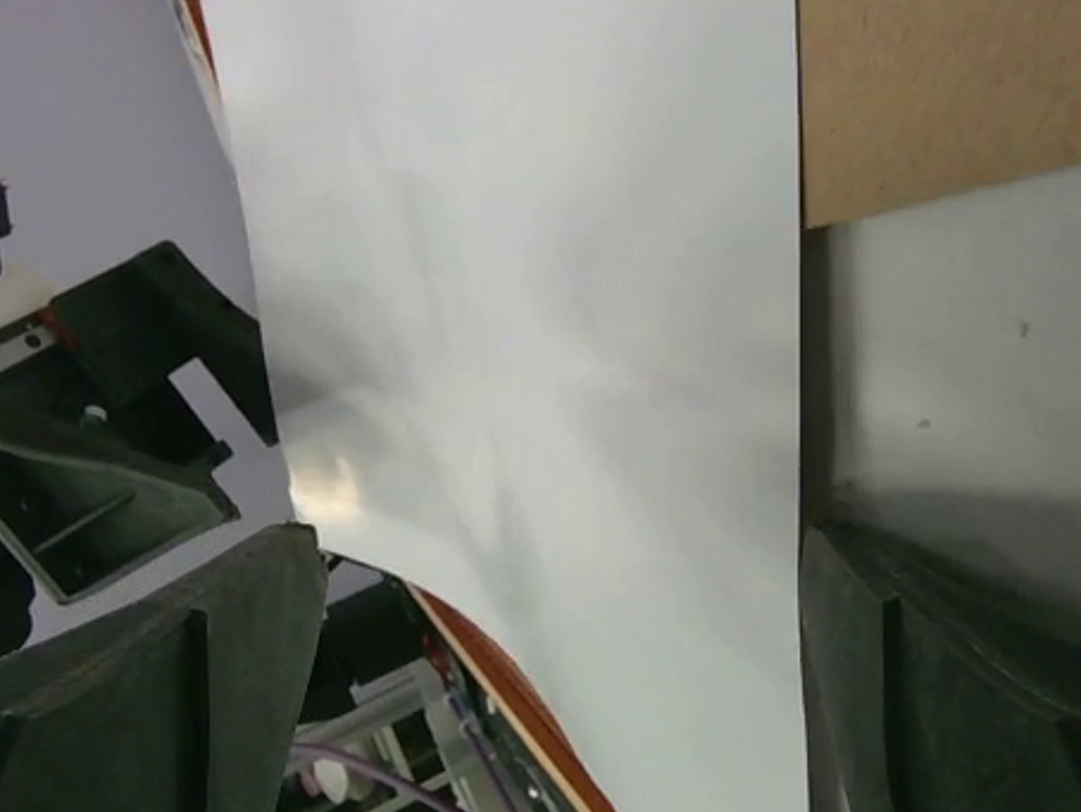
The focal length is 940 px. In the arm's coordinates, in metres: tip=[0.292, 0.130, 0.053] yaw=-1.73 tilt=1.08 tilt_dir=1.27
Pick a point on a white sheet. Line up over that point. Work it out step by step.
White sheet: pixel (505, 53)
Spot straight below the gripper: (749, 457)
Error right in the picture ≈ -0.087 m
Error up in the picture ≈ 0.041 m
Picture right, in the arm's axes = (cos(yaw), sin(yaw)) = (cos(-1.73), sin(-1.73)) = (-0.159, -0.987)
Picture up, in the arm's axes = (-sin(yaw), cos(yaw)) = (0.987, -0.159)
Move = error right · picture right + error up · picture up = -0.087 · (-0.159, -0.987) + 0.041 · (0.987, -0.159) = (0.054, 0.079) m
New position = tip + move = (0.292, 0.130) + (0.054, 0.079) = (0.346, 0.209) m
Length of the move = √(0.054² + 0.079²) = 0.096 m
Lined up before the move (within 0.02 m)? 0.096 ≥ 0.02, so no
